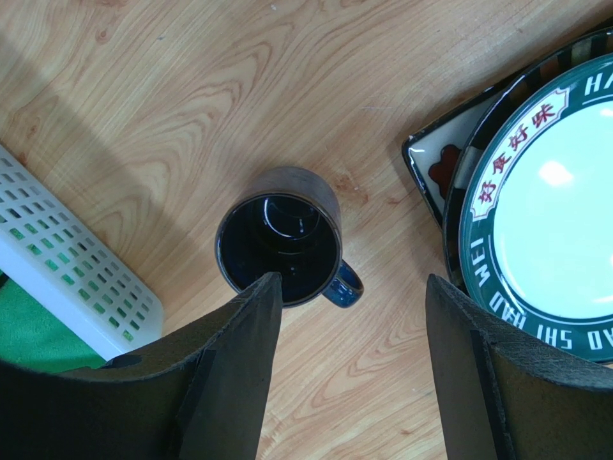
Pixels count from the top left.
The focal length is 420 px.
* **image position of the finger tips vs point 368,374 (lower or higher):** higher
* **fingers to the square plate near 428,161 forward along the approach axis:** 0.121 metres
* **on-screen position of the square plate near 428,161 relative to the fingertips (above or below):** above
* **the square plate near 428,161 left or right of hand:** right
